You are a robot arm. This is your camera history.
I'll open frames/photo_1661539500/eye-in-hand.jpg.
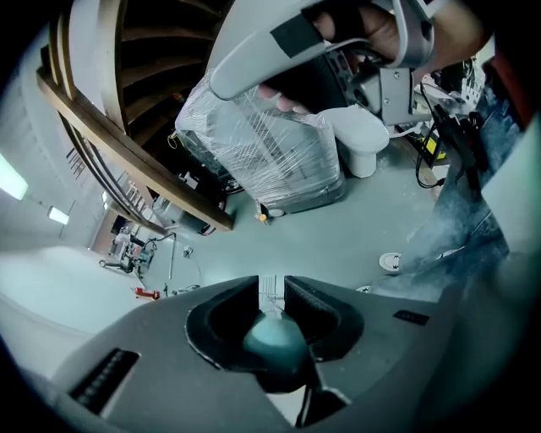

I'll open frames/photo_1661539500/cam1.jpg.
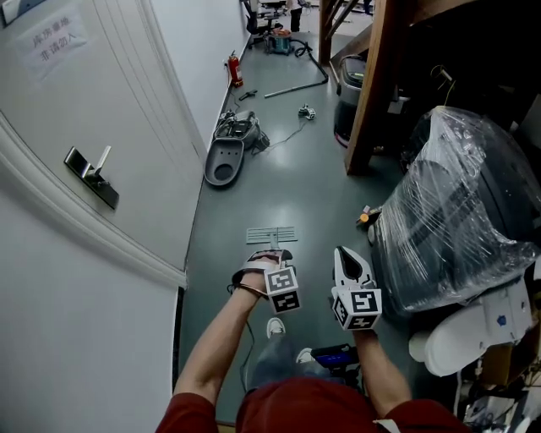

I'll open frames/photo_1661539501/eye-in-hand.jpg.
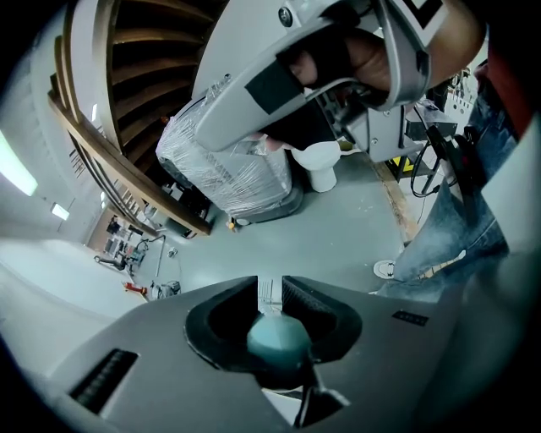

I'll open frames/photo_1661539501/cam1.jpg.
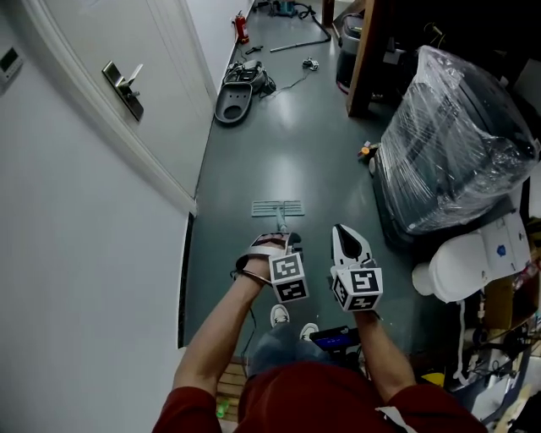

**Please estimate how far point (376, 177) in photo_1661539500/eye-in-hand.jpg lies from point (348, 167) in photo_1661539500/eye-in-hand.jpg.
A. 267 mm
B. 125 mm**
A

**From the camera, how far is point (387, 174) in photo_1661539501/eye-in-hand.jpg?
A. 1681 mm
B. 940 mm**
B

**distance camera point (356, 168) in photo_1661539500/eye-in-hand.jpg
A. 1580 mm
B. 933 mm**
B

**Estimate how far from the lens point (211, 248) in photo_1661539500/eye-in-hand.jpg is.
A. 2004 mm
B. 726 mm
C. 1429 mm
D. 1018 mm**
C

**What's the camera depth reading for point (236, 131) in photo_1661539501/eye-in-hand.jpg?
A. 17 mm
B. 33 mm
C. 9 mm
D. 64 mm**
D

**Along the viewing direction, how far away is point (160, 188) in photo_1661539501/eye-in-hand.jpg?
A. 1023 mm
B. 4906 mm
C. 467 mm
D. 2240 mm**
A

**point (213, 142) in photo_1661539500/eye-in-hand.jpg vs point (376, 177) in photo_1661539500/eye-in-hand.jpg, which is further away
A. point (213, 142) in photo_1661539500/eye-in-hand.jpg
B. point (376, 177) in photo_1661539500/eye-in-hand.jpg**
B

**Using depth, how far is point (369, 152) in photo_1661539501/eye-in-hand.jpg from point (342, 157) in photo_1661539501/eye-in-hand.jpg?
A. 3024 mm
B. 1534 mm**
B

